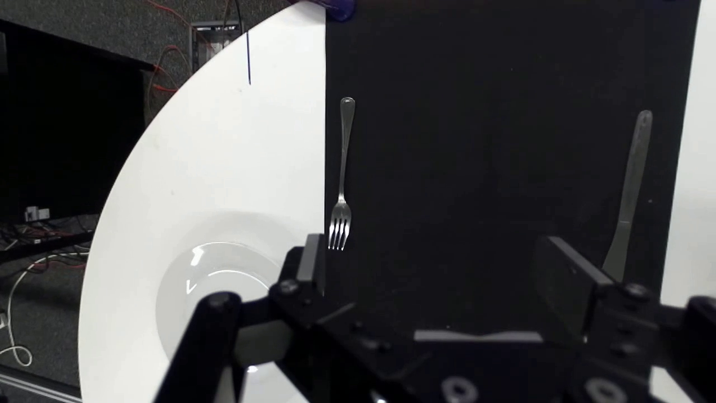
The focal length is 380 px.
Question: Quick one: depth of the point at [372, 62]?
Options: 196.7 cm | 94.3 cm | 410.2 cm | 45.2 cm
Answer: 45.2 cm

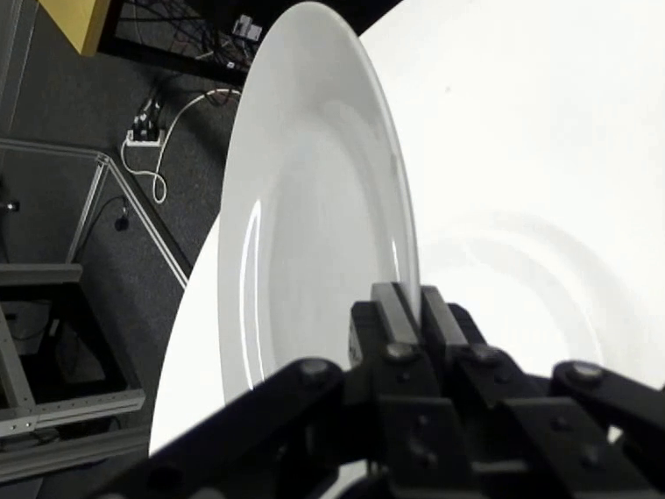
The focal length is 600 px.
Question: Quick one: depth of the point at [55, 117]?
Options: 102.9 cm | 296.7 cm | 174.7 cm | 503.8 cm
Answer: 296.7 cm

